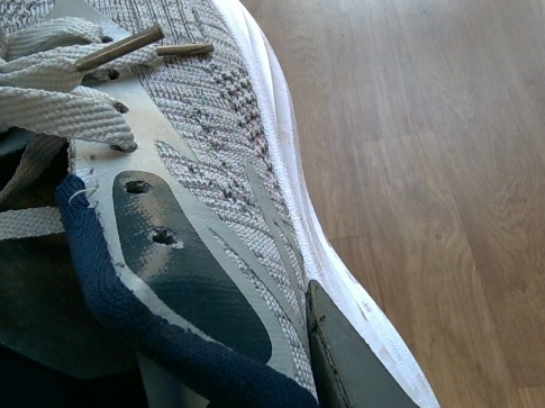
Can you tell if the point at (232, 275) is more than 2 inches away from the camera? Yes.
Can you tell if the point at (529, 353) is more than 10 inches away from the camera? Yes.
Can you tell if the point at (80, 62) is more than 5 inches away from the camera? No.
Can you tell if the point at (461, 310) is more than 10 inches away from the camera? Yes.
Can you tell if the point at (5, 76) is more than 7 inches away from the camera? No.
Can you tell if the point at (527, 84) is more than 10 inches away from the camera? Yes.
